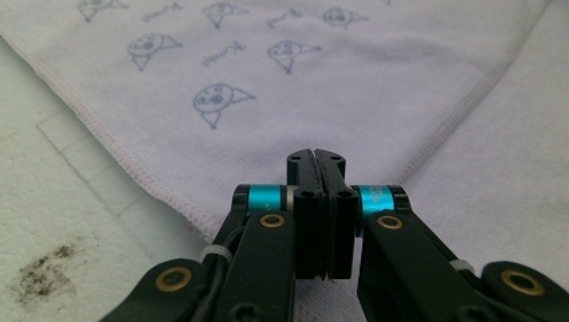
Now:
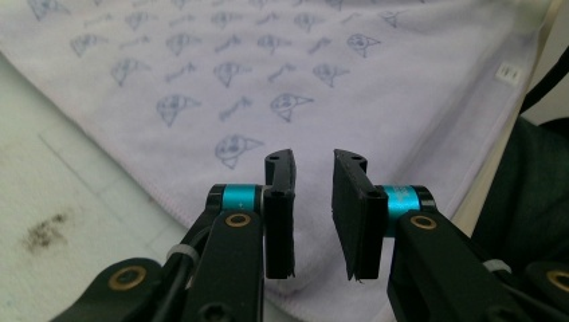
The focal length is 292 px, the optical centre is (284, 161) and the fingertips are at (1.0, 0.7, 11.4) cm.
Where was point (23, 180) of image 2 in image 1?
[14, 191]
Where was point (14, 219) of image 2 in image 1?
[0, 251]
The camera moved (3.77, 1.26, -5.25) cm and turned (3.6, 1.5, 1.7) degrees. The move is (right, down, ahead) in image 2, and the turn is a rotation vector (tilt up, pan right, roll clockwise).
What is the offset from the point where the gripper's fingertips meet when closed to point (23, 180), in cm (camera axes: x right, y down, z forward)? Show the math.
In image 1: (14, 191)
Lens distortion: small
Without the rotation = (14, 191) rotated by (-3.6, -1.5, -1.7) degrees = (-2, 219)
Shift in y = 219 − 180 = 39 px
Pixels from centre = 219 − 161 = 58 px
Depth = (focal length × move down − pixels from centre × move ahead) / shift = (292 × 1.26 − 58 × (-5.25)) / 39 = (367.92 − (-304.5)) / 39 = 672.42 / 39 = 17.2 cm
Right of the camera ≈ -15.6 cm
Down from the camera ≈ 1.1 cm
Offset = (right, down, depth) − fingertips = (-15.6, 1.1, 17.2) − (1.0, 0.7, 11.4) = (-16.6, 0.4, 5.8) cm
Is that point where the fingertips would close? no
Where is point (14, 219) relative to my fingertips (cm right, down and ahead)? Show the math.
In image 1: (0, 251)
Lens distortion: small
Without the rotation = (0, 251) rotated by (-3.6, -1.5, -1.7) degrees = (-19, 283)
Shift in y = 283 − 219 = 64 px
Pixels from centre = 283 − 161 = 122 px
Depth = (focal length × move down − pixels from centre × move ahead) / shift = (292 × 1.26 − 122 × (-5.25)) / 64 = (367.92 − (-640.5)) / 64 = 1008.42 / 64 = 15.8 cm
Right of the camera ≈ -14.8 cm
Down from the camera ≈ 3.2 cm
Offset = (right, down, depth) − fingertips = (-14.8, 3.2, 15.8) − (1.0, 0.7, 11.4) = (-15.8, 2.5, 4.4) cm
Is that point where the fingertips would close? no
